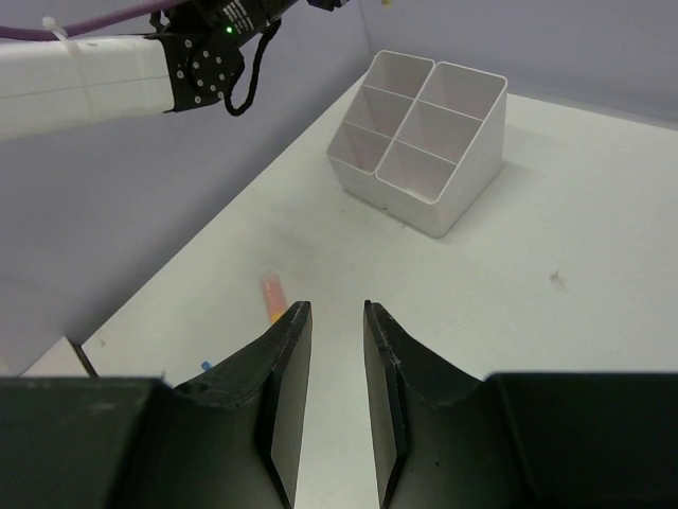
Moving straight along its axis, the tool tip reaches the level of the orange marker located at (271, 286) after 0.25 meters.
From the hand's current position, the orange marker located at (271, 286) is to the left.
